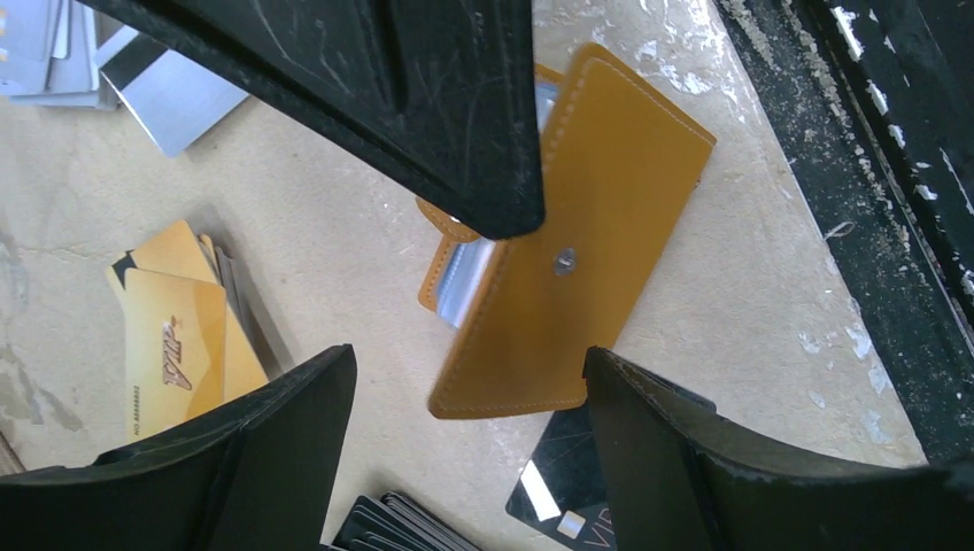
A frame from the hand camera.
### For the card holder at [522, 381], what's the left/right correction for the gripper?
right: 0.6 in

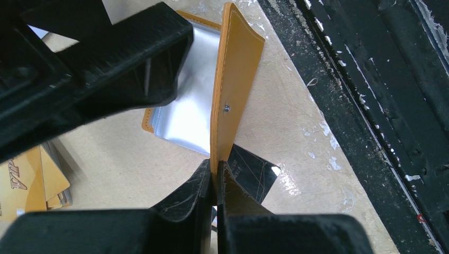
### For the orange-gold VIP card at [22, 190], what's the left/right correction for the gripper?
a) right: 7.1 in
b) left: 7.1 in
b)

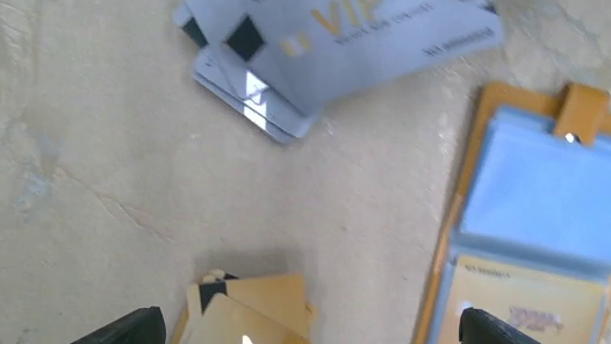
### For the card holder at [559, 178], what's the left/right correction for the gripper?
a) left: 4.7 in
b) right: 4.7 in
b)

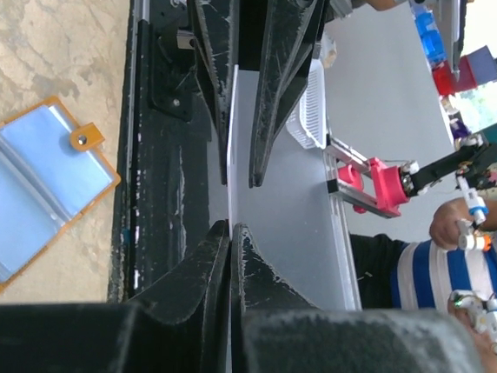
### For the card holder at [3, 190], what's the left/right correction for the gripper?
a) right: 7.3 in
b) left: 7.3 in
b)

